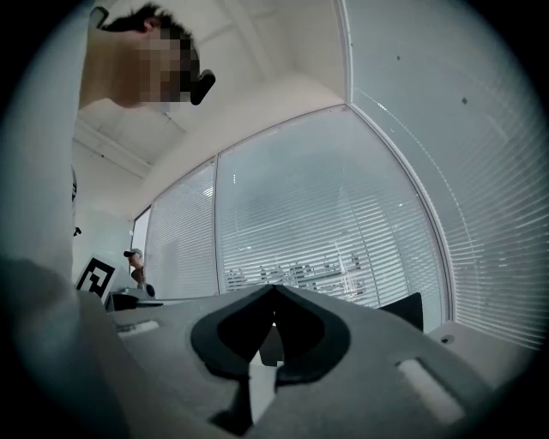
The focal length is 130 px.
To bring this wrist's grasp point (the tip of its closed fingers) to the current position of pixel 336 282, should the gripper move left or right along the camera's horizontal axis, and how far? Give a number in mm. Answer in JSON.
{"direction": "right", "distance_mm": 275}

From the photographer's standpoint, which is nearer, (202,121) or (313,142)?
(313,142)

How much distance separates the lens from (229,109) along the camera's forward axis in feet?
4.388

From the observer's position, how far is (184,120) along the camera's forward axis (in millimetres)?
1566

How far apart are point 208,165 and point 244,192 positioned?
0.599 metres

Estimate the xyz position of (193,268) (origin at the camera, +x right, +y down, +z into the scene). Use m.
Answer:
(-0.581, 0.361, 0.796)

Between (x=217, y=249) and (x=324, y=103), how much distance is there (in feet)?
4.597

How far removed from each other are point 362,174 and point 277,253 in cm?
61.2

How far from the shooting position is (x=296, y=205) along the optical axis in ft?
2.225

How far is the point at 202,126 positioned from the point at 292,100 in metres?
1.293

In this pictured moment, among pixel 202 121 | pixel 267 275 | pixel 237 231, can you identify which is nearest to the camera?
pixel 267 275

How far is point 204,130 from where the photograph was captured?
1.381 m

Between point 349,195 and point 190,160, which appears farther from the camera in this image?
point 190,160

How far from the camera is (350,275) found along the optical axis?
1.622ft

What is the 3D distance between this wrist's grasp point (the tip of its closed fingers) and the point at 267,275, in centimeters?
56.7

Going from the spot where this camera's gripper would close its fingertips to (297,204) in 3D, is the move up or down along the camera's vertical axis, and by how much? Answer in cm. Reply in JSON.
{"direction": "up", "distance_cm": 12.4}

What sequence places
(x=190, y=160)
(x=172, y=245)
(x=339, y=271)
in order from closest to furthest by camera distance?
(x=339, y=271) → (x=172, y=245) → (x=190, y=160)

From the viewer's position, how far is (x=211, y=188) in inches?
37.97

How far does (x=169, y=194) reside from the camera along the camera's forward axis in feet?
4.047

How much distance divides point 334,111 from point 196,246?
1453 millimetres

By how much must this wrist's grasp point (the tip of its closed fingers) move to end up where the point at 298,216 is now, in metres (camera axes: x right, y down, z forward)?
(0.126, -0.060, 0.550)

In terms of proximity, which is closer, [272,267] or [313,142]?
[272,267]

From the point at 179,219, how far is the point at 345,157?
1358 millimetres

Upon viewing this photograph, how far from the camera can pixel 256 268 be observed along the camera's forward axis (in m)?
0.649

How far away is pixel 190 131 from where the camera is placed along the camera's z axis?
1.600 meters

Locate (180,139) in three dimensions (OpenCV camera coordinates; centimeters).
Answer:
(-153.6, -127.1, 163.4)

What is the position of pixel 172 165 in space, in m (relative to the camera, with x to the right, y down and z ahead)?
(-1.377, -0.697, 1.407)
